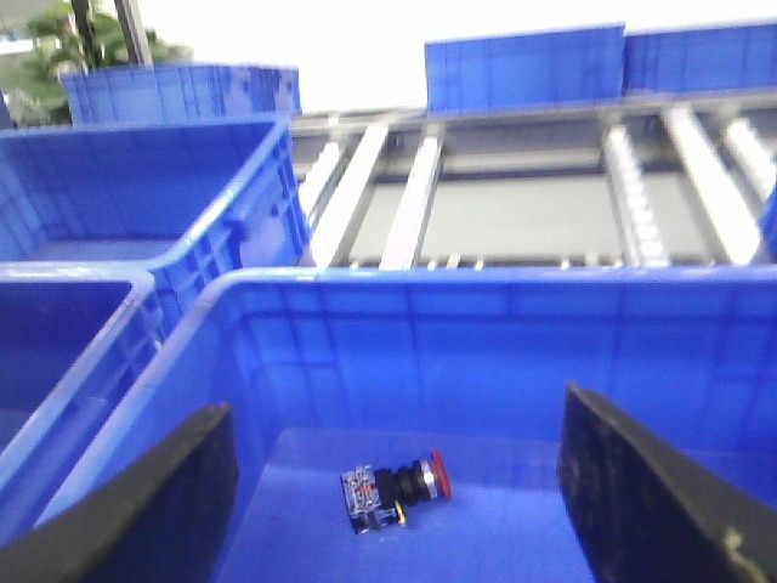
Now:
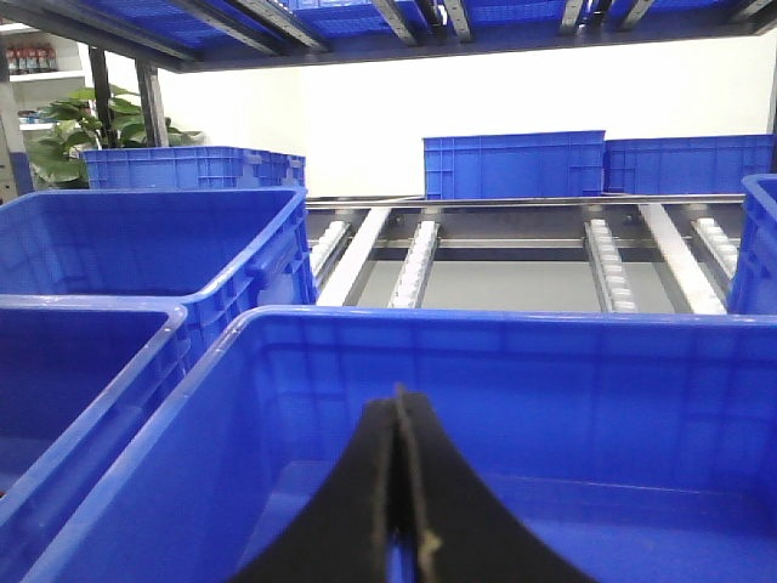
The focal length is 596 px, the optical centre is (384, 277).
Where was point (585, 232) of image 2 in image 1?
[602, 148]
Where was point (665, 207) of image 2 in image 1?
[690, 114]
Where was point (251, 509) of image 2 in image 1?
[243, 487]
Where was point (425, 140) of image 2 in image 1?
[427, 46]
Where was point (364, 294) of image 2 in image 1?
[363, 228]
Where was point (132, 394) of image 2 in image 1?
[94, 384]
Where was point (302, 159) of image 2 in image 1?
[296, 73]
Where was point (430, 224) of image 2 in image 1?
[432, 143]
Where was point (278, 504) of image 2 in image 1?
[274, 477]
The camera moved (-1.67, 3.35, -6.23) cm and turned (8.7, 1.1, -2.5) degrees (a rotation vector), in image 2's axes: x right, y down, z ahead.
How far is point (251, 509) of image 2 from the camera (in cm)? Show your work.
Same point in image 1: (243, 487)
Lens distortion: small
Without the rotation = (243, 487) rotated by (-8.7, -1.1, 2.5) degrees = (209, 589)
Disparity in y = 589 - 509 = 80 px
Pixels from centre = 589 - 277 = 312 px
Depth = (focal length * move down - pixels from centre * move ahead) / disparity = (596 * 3.35 - 312 * (-6.23)) / 80 = (1996.6 - (-1943.76)) / 80 = 3940.36 / 80 = 49.3 cm
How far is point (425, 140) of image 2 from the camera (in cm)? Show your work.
Same point in image 1: (427, 46)
Lens distortion: small
Without the rotation = (427, 46) rotated by (-8.7, -1.1, 2.5) degrees = (421, 147)
Disparity in y = 147 - 140 = 7 px, too small to triangulate
Depth ≈ 148.0 cm
